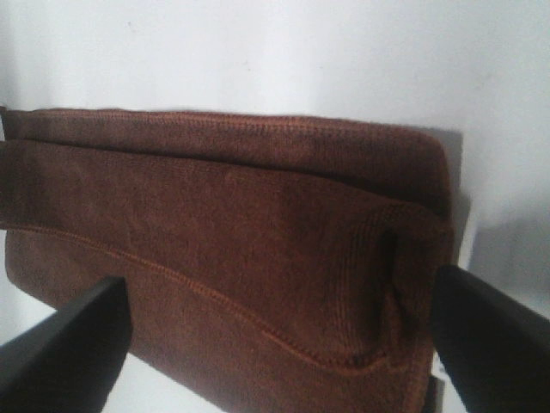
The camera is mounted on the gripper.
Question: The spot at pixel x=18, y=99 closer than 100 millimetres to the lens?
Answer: No

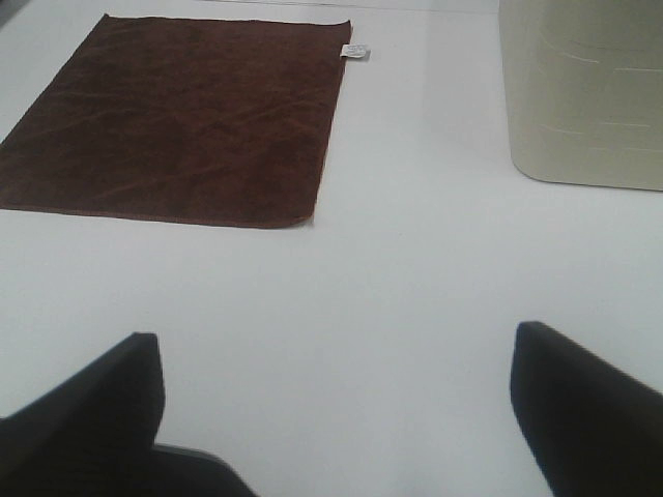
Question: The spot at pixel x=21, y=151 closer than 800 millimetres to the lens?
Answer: Yes

